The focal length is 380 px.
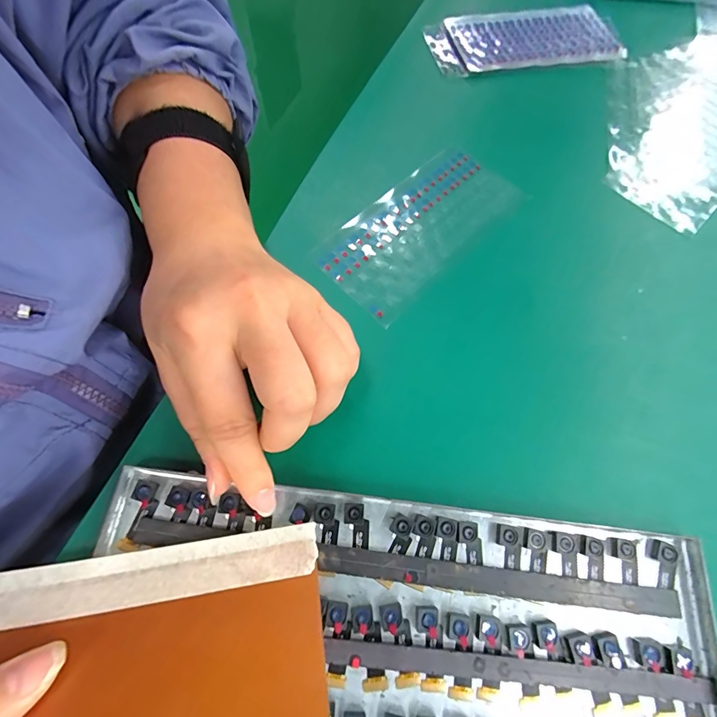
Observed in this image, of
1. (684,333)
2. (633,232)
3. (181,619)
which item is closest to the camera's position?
(181,619)

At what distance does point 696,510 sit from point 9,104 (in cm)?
33.8

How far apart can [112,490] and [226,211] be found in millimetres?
139

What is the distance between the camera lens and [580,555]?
0.165 metres

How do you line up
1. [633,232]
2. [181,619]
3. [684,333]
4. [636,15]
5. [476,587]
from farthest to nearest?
[636,15] > [633,232] > [684,333] > [476,587] > [181,619]

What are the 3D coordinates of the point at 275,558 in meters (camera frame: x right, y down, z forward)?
(-0.033, 0.079, 0.150)

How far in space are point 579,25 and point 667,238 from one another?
0.693ft

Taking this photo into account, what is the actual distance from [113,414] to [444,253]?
201mm

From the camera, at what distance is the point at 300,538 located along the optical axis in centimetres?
15.6

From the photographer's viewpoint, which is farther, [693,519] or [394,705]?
[693,519]

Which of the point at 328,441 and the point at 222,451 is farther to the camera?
the point at 328,441

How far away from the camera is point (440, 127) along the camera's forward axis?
0.257 meters

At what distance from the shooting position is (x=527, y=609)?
0.517 ft

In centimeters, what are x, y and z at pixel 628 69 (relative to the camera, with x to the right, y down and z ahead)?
(20.7, -22.1, 28.9)

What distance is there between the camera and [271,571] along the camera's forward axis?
0.147 m

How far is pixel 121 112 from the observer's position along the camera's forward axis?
0.210 m

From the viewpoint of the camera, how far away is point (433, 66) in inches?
11.07

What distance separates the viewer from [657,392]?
193 mm

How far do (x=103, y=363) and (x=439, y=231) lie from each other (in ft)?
0.642

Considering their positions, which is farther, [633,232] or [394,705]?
[633,232]

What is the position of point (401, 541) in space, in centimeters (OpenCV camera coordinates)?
(1.9, 8.0, 16.5)

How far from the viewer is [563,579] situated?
16.0 cm

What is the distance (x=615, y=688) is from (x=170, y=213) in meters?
0.271
